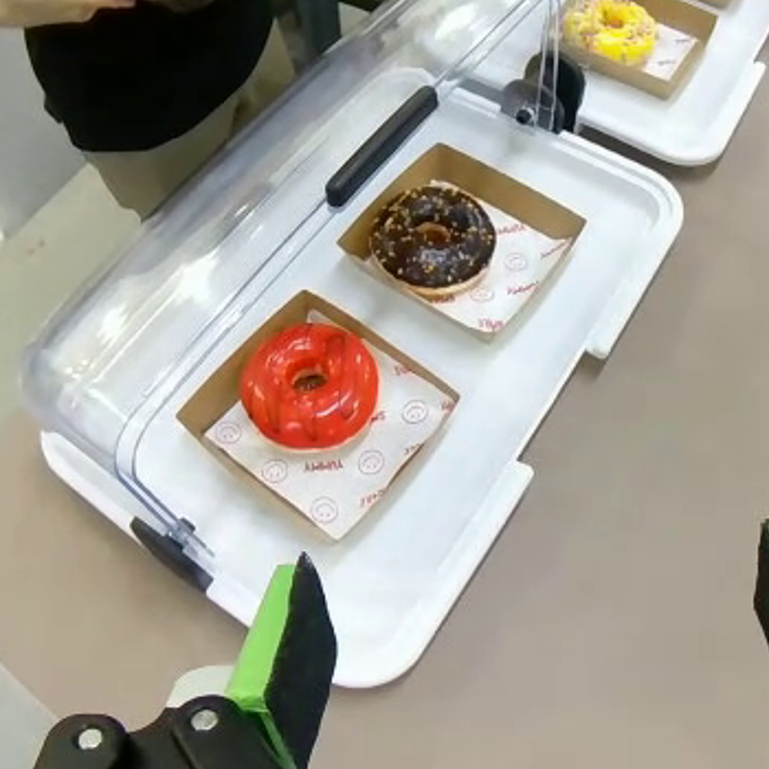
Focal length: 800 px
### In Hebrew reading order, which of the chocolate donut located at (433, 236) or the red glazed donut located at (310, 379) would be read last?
The red glazed donut

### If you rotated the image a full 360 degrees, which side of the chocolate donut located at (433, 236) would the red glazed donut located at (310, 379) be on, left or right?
Left

